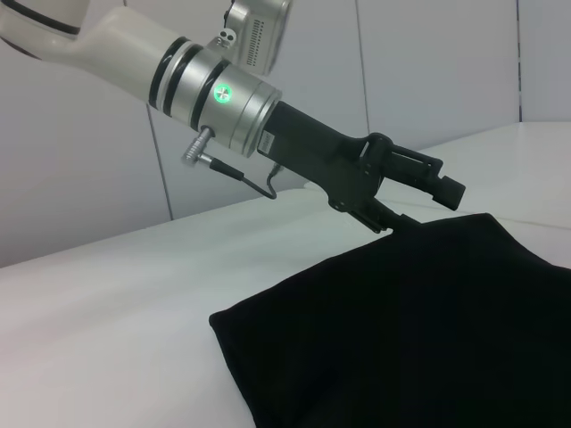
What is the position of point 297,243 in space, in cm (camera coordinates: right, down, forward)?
(0.7, 3.0, 58.3)

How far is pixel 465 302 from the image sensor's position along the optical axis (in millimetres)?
374

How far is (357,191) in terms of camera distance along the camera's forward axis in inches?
16.92

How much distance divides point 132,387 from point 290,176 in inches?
23.57

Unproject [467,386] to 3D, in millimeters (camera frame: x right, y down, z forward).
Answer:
(94, 91, 290)

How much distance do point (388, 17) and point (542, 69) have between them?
34.8 cm

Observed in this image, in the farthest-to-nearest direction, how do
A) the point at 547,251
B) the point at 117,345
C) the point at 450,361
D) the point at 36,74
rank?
the point at 36,74
the point at 547,251
the point at 117,345
the point at 450,361

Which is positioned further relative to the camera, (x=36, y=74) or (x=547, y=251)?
(x=36, y=74)

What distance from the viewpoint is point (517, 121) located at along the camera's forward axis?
113.6 centimetres

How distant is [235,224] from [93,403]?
39.2cm

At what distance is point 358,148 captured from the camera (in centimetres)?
41.5

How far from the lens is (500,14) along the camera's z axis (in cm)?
105.5

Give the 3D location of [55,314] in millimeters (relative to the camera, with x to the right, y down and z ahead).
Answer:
(-209, 88, 486)

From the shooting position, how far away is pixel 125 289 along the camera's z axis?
524mm

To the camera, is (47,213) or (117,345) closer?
(117,345)

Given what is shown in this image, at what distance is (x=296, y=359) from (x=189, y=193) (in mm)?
531

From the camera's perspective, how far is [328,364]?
329 mm

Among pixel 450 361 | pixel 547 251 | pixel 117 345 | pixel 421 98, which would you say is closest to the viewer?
pixel 450 361

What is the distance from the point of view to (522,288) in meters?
0.379

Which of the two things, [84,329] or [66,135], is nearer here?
[84,329]

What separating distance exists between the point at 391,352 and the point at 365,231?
271 millimetres

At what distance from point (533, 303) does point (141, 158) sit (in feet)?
1.920

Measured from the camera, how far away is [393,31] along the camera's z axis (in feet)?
3.116
